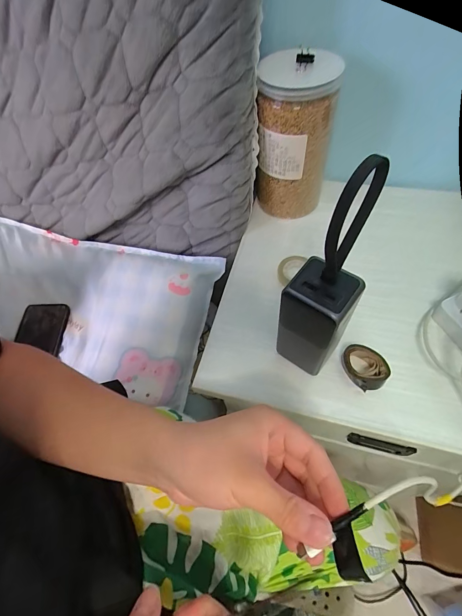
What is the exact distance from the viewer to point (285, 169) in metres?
0.41

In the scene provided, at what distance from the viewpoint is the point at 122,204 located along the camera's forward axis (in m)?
0.45

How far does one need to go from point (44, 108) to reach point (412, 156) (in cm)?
51.8

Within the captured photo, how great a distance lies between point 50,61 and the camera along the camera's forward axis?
1.171ft

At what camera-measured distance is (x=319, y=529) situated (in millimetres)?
189

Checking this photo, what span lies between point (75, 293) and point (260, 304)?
29.0 cm

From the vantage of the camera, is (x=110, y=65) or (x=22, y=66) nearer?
(x=110, y=65)

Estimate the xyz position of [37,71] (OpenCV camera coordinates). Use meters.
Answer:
(-0.237, -0.290, 0.382)

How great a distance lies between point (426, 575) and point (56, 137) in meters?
1.13

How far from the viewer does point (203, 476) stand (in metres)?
0.20

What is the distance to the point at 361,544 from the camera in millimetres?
362

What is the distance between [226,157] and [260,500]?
360 mm

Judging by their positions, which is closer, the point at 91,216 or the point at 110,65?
the point at 110,65

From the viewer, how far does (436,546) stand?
68.2 centimetres

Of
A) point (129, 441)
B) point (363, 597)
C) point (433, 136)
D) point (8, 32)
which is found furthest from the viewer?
point (363, 597)

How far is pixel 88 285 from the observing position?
0.47m

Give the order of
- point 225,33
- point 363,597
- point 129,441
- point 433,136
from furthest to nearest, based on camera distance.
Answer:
point 363,597
point 433,136
point 225,33
point 129,441

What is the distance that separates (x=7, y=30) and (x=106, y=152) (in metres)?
0.15

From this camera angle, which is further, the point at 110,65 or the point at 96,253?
the point at 96,253

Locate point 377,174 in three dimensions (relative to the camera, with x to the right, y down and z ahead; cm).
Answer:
(9.8, -8.9, 20.8)

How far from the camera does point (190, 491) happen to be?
20.4 centimetres

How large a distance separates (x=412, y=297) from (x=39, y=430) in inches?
16.64

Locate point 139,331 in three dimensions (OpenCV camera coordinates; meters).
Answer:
(-0.128, 0.033, 0.437)
